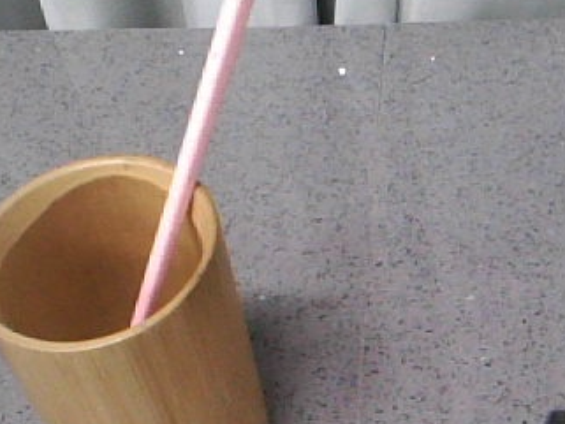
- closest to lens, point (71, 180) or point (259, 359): Point (71, 180)
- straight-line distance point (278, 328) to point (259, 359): 20 mm
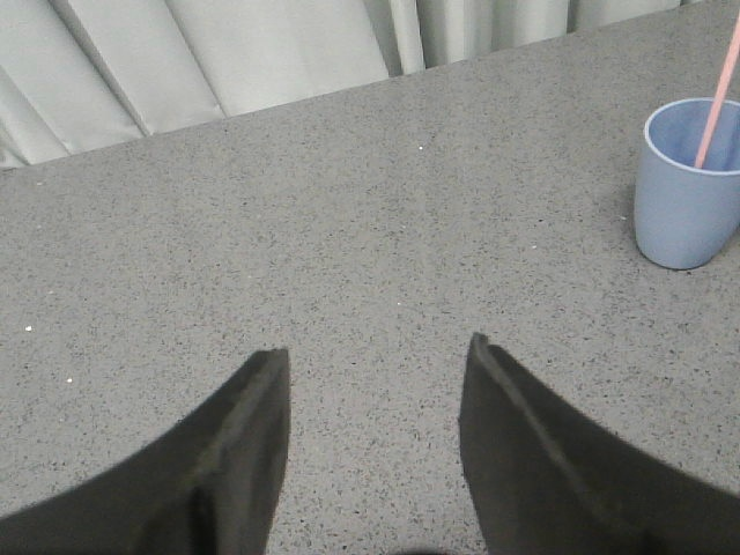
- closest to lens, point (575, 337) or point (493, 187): Point (575, 337)
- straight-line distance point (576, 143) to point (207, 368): 382 mm
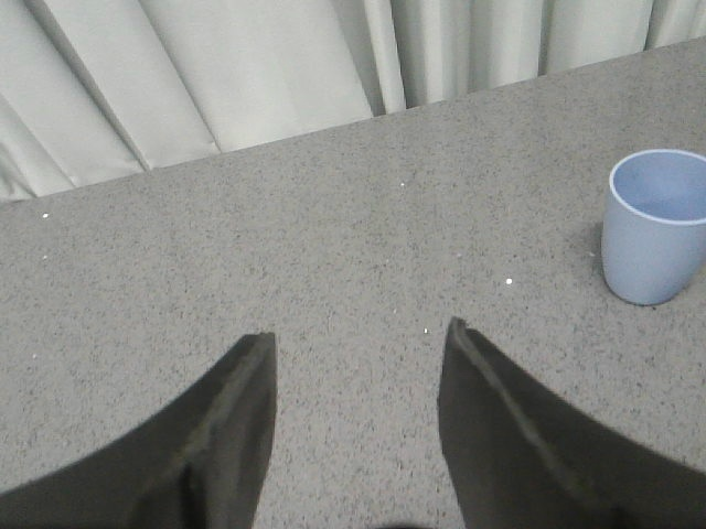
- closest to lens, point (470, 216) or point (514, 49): Point (470, 216)
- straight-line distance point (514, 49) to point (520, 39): 13 mm
